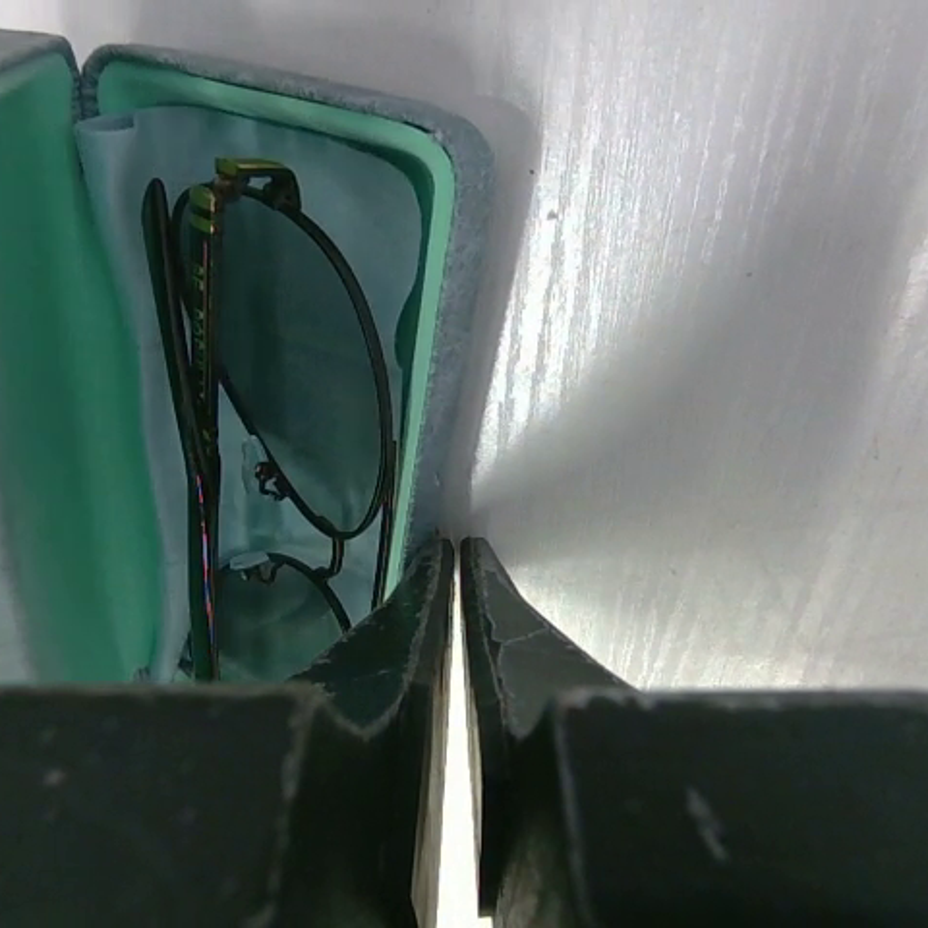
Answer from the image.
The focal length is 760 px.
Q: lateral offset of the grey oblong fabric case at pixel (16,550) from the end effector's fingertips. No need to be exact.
left: 7 centimeters
